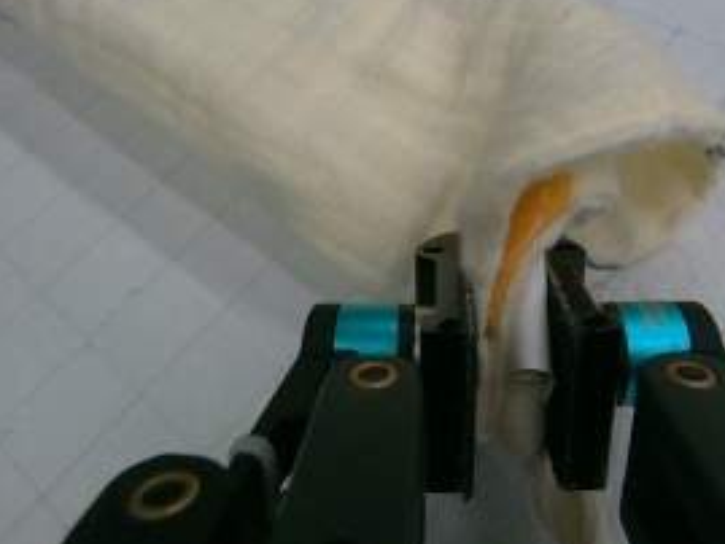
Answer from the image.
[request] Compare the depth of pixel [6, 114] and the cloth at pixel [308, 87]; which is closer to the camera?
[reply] the cloth at pixel [308, 87]
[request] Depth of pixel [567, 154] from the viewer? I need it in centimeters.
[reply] 8.6 centimeters
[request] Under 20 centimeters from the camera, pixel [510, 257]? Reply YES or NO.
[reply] YES
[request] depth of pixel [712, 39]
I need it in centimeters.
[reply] 13.2 centimeters
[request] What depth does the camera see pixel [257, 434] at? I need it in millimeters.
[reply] 70 millimeters
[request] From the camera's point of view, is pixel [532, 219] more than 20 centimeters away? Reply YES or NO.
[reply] NO
